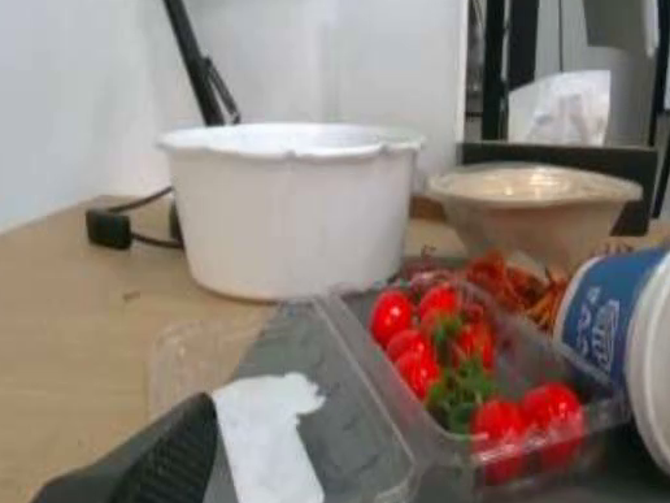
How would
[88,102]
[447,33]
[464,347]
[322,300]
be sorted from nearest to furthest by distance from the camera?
[464,347] < [322,300] < [447,33] < [88,102]

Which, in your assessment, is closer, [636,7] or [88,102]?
[88,102]

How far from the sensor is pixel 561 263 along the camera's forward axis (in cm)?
48.8

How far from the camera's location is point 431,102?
77.7 centimetres

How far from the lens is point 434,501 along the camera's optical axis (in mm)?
261

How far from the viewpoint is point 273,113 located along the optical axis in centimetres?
86.0

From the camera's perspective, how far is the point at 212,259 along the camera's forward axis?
0.509m

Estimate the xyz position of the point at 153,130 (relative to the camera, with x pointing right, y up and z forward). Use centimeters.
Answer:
(-23.2, 11.6, 89.4)

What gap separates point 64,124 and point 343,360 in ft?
2.287

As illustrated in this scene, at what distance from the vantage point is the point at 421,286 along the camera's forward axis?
0.432 meters

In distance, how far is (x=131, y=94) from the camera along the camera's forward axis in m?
0.889

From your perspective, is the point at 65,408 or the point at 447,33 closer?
the point at 65,408

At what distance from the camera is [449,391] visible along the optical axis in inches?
12.06

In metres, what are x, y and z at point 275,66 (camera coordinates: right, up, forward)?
(-0.069, 0.174, 0.849)

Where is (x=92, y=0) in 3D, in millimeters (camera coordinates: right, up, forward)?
(-299, 234, 877)

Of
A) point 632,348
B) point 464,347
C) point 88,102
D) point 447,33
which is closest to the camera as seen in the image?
point 632,348

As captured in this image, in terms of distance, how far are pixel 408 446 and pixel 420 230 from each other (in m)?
0.488

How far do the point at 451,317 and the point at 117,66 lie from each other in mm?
666

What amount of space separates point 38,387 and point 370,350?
19.7 centimetres

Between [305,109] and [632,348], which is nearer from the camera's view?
[632,348]

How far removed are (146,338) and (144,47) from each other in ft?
1.655

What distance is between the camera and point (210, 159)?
1.563 feet

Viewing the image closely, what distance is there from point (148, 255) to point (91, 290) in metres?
0.101
